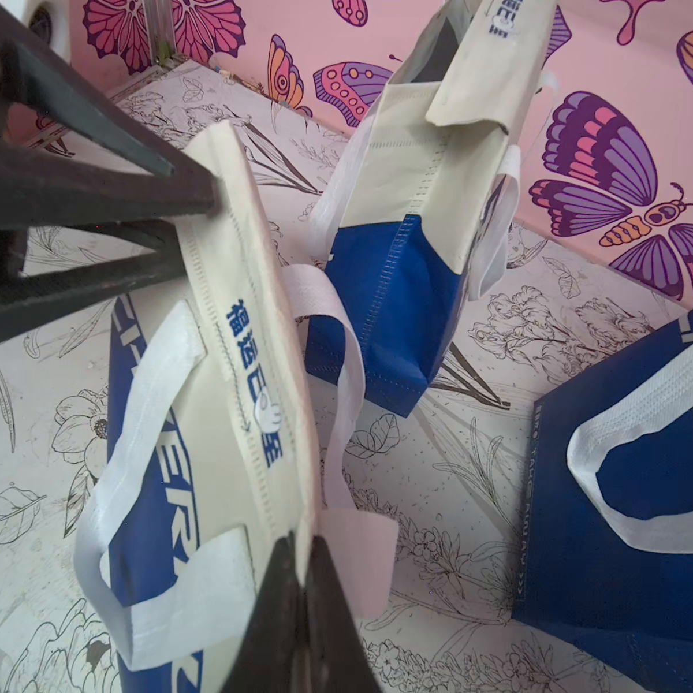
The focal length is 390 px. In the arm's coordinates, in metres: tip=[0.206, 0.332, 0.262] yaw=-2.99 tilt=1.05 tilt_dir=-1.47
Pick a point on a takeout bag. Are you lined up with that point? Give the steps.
Takeout bag: pixel (206, 487)
Going straight down, the gripper lands at: (268, 600)
Error right in the image ≈ -0.030 m
Error up in the image ≈ 0.025 m
Image right, in the arm's axes = (cos(yaw), sin(yaw)) = (cos(-2.99), sin(-2.99)) = (-0.989, -0.151)
Image up, in the arm's axes = (-sin(yaw), cos(yaw)) = (0.151, -0.989)
Move = error right * image right + error up * image up = -0.030 * (-0.989, -0.151) + 0.025 * (0.151, -0.989) = (0.033, -0.020) m
Target = tip + move = (0.206, 0.332) + (0.033, -0.020) = (0.239, 0.312) m
Distance to move = sqrt(0.033^2 + (-0.020)^2) = 0.039 m
Lined up (within 0.02 m)? 0.039 >= 0.02, so no
